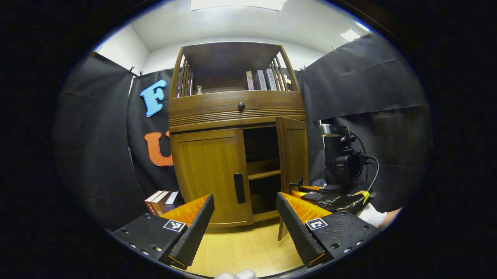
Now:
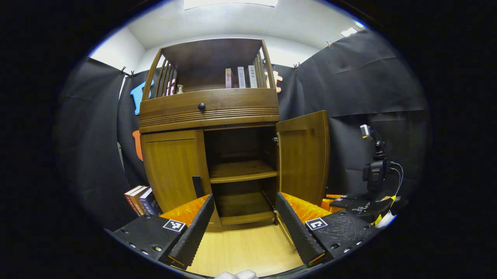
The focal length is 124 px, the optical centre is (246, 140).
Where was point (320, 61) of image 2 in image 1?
[326, 65]
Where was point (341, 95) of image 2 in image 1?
[346, 97]
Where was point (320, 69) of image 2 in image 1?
[325, 72]
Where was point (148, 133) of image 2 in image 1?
[181, 132]
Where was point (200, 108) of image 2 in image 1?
[239, 107]
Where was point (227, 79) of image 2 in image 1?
[249, 82]
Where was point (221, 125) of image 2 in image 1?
[259, 123]
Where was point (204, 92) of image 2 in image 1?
[239, 92]
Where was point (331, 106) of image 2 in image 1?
[337, 106]
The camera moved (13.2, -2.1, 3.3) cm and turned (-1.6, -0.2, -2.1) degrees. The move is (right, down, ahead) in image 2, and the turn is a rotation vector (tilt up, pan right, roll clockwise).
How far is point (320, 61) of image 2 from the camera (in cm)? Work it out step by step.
Match in image 1: (326, 65)
Lens distortion: too large to triangulate
Depth ~ 68.4 cm
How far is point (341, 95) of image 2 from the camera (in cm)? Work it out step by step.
Match in image 1: (346, 97)
Lens distortion: too large to triangulate
Depth ~ 61.7 cm
